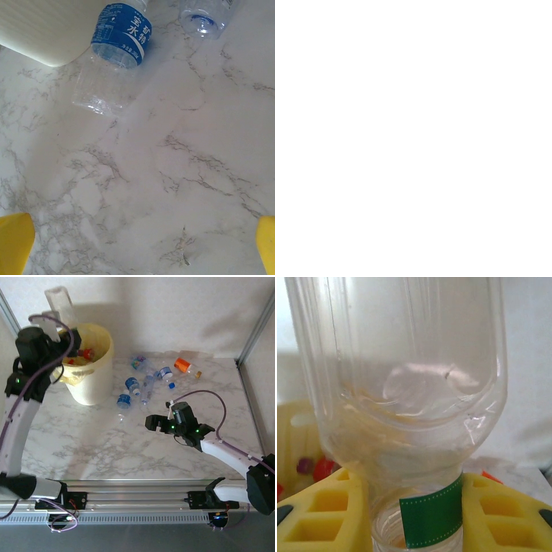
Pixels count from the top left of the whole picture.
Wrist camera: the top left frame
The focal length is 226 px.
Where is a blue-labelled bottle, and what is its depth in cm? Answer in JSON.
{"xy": [112, 54], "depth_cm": 26.1}
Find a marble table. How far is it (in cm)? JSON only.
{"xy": [201, 172], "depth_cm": 21.0}
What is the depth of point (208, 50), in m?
0.233
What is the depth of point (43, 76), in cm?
42.1
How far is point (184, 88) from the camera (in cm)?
24.0
